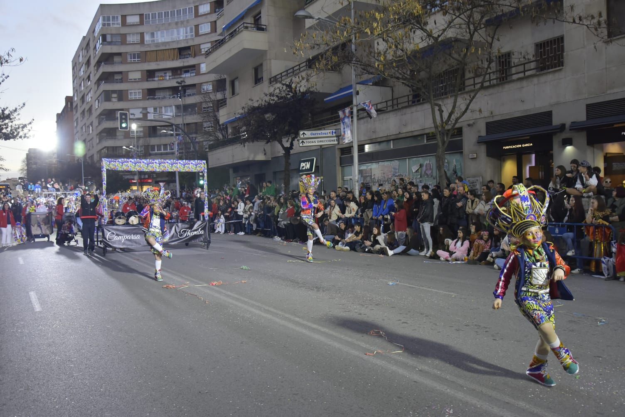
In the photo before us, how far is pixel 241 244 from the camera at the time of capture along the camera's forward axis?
19.4 metres

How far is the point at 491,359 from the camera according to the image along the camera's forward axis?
17.1 feet

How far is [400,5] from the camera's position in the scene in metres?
14.8

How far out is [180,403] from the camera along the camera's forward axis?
429 cm

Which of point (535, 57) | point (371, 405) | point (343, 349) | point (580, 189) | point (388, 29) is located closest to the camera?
point (371, 405)

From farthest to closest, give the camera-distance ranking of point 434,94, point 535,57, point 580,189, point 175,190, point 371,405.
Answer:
point 175,190, point 434,94, point 535,57, point 580,189, point 371,405

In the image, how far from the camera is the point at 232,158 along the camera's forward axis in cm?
3678

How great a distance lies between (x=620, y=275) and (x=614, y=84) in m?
7.76

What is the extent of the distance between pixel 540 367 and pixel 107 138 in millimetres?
79069

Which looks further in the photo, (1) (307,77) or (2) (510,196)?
(1) (307,77)

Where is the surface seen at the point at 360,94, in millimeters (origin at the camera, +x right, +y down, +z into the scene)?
(2573, -6137, 27500)

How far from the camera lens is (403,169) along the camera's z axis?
926 inches

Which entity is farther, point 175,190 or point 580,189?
point 175,190

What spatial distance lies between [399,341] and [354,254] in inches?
373

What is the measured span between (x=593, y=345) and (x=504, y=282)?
1.62 meters

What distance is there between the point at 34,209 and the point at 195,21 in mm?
50254

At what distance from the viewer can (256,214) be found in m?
24.2

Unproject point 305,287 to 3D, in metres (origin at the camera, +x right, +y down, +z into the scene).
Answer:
(-0.13, 1.48, 9.62)

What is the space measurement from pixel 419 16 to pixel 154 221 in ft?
31.6

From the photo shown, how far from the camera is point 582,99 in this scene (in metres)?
15.8

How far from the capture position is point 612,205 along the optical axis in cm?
1077

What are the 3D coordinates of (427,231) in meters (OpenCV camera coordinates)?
(3.23, 0.66, 14.38)
